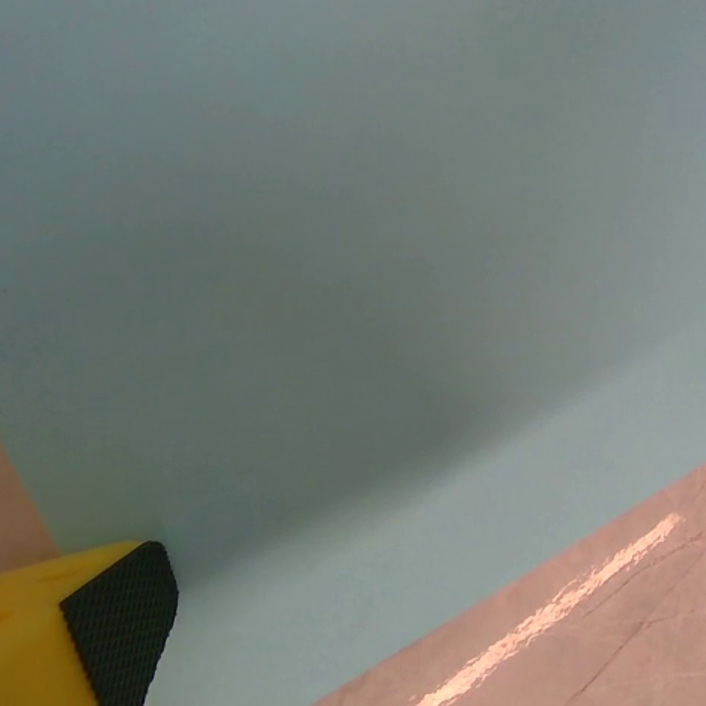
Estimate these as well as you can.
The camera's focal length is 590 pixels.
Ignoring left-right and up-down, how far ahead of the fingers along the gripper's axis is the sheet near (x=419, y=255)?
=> Around 0.033 meters.
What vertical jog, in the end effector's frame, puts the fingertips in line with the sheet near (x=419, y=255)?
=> Up 0.041 meters.
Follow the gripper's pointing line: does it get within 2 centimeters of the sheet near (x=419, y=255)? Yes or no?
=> No.
